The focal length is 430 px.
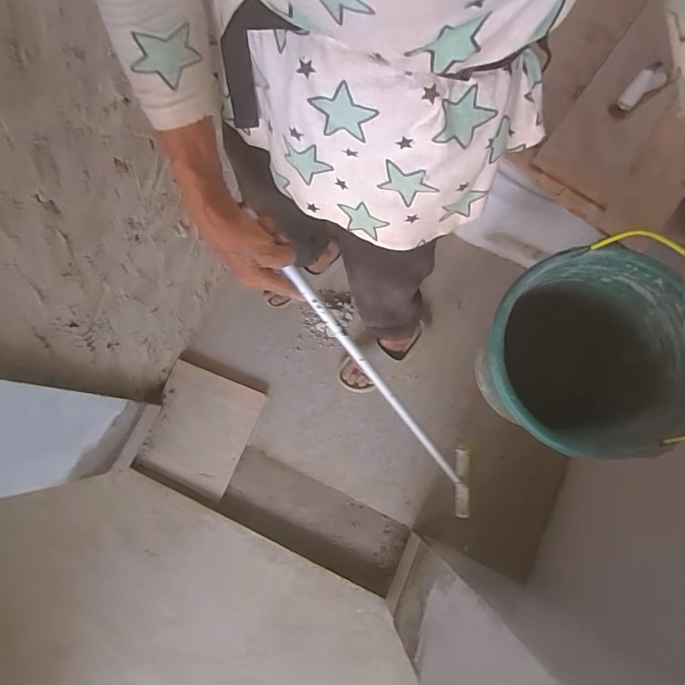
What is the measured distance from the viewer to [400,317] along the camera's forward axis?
748mm

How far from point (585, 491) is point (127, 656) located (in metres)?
1.11

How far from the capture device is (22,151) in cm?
44.7

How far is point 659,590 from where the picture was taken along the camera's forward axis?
0.84 metres

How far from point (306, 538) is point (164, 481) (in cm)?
37.7

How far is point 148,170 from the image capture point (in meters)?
0.64

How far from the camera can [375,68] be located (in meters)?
0.33

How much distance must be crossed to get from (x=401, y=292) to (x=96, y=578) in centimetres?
93.9

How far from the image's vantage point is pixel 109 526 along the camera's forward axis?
1003mm

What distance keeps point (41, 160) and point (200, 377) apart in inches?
27.78

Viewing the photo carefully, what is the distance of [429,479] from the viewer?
3.605 feet

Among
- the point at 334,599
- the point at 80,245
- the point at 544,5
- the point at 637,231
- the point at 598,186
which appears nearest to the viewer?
the point at 544,5

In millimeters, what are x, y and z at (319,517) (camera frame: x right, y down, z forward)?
(-59, 439, 1079)

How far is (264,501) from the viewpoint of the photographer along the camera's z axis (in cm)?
106.0

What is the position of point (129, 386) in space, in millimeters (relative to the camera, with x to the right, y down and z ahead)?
(-443, 91, 891)

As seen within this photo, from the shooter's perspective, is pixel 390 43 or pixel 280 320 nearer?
pixel 390 43

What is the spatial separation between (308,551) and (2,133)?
3.224 feet

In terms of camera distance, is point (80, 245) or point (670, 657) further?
point (670, 657)

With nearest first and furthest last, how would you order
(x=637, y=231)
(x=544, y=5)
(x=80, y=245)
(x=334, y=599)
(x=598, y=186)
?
1. (x=544, y=5)
2. (x=637, y=231)
3. (x=80, y=245)
4. (x=598, y=186)
5. (x=334, y=599)

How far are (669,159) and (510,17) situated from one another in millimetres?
697

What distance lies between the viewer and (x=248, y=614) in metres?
0.98

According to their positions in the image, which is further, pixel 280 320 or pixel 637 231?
pixel 280 320

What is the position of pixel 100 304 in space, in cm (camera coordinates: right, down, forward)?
(-39.0, -6.1, 69.2)
